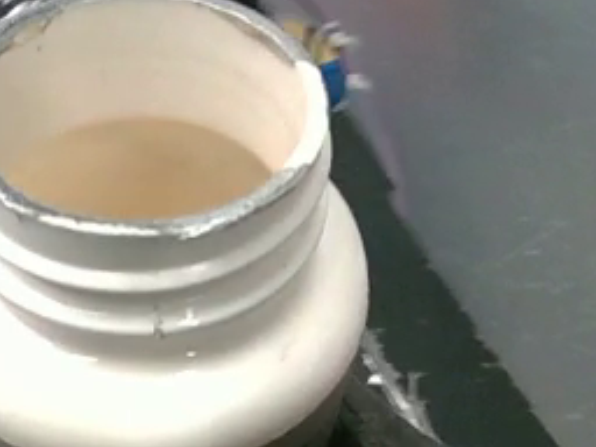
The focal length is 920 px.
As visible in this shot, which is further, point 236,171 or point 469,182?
point 469,182

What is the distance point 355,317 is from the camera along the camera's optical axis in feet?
0.323

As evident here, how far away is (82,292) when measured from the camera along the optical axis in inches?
2.96

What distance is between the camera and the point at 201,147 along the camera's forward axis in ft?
0.322

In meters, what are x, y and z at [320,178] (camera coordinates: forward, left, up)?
(0.082, -0.002, 0.004)

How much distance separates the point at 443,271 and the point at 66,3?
1.349 feet

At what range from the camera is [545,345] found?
1.527 ft

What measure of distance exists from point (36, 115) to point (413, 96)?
48.0cm

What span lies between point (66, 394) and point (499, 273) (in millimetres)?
425

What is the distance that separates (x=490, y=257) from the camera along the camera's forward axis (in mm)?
494

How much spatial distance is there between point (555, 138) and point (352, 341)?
0.473 meters

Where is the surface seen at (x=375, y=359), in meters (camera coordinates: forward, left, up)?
(0.451, -0.037, -0.066)

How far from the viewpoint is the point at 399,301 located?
47.2 cm

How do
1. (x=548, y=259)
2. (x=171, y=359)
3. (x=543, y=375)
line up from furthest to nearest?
(x=548, y=259), (x=543, y=375), (x=171, y=359)

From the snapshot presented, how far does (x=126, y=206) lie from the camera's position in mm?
96

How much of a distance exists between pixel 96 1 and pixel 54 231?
29 millimetres

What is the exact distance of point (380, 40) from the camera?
586mm

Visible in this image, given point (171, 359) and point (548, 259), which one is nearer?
point (171, 359)

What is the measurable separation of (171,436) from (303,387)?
0.047 ft

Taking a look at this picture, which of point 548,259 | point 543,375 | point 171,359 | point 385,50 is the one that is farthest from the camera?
point 385,50

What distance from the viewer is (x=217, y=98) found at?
0.315ft

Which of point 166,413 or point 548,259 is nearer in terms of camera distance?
point 166,413

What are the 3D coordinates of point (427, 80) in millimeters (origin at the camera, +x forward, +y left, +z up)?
(568, -75, 85)
